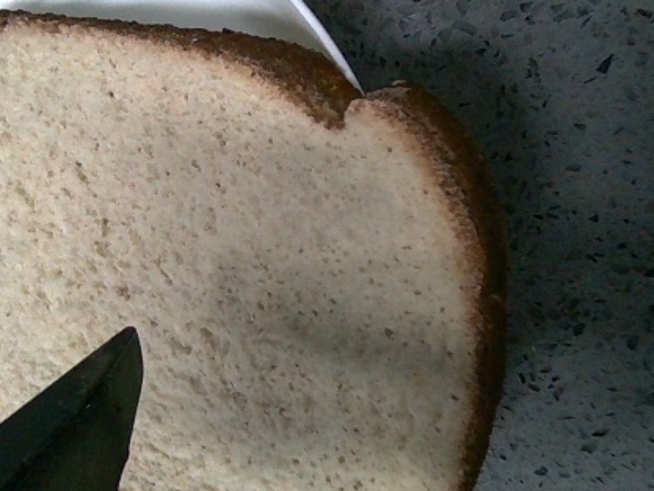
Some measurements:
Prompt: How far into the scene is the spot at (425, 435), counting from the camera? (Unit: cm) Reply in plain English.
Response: That's 10.5 cm.

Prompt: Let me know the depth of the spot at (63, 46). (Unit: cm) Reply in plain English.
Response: Close to 12.6 cm.

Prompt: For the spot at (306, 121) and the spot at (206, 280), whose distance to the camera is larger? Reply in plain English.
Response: Probably the spot at (206, 280).

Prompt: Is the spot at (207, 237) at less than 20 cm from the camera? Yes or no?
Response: yes

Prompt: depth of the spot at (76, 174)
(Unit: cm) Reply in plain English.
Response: Roughly 13.3 cm from the viewpoint.

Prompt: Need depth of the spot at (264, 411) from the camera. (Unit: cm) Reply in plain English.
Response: I'd say 12.1 cm.

